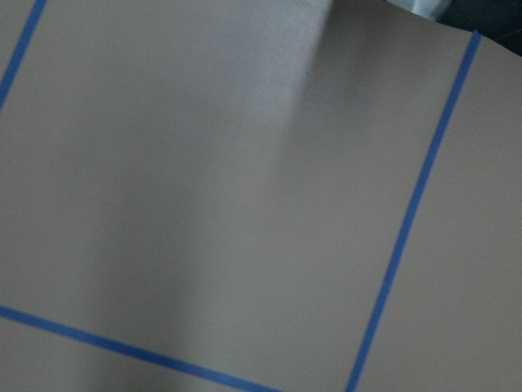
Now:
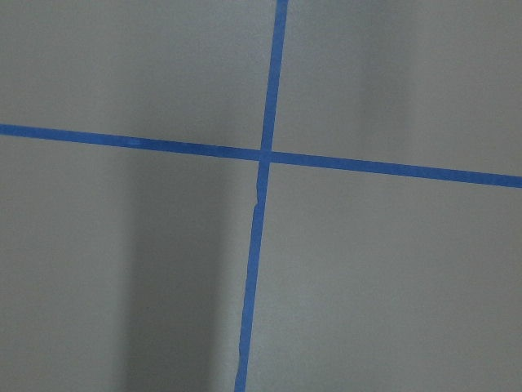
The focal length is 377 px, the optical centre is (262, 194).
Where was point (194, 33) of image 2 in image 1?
[302, 284]
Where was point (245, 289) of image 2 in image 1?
out of view
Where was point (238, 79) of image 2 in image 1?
[331, 336]
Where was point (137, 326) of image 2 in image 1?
out of view
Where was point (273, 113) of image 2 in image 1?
[355, 373]
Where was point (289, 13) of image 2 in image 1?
[389, 287]
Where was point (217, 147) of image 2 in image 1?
out of view
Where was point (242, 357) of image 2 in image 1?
out of view
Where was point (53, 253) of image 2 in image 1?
out of view
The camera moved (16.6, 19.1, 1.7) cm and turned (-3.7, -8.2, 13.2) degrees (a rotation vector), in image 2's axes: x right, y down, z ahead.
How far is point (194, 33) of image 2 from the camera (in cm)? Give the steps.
In image 1: (302, 284)
Lens distortion: small
Corrected for the turn = (302, 284) rotated by (3.7, 8.2, -13.2) degrees = (374, 243)
Parallax in y = 243 - 33 = 210 px
Pixels from centre = 243 - 194 = 49 px
Depth = (focal length · move down - pixels from centre · move ahead) / parallax = (377 · 19.1 - 49 · 1.7) / 210 = (7200.7 - 83.3) / 210 = 7117.4 / 210 = 33.9 cm
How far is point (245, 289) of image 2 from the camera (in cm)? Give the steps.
In image 1: out of view, so can't triangulate
Depth by eye ≈ 34.6 cm
